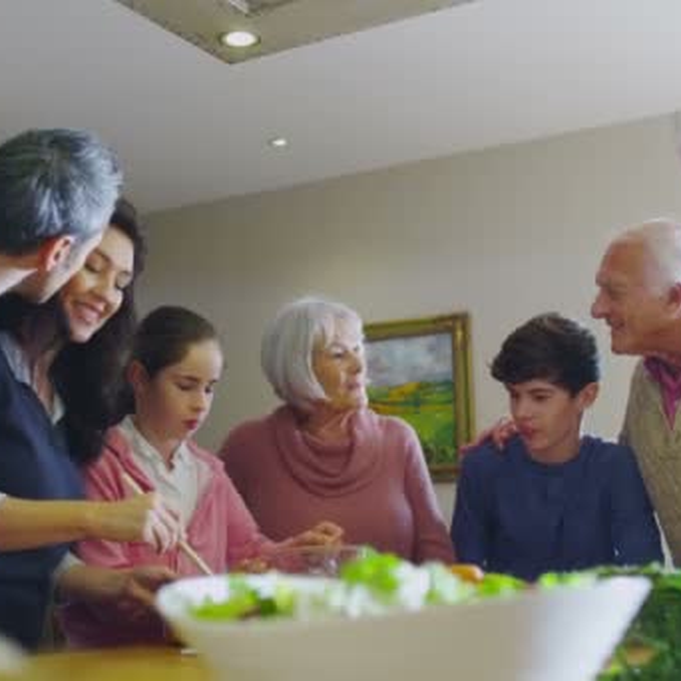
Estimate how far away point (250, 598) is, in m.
0.584
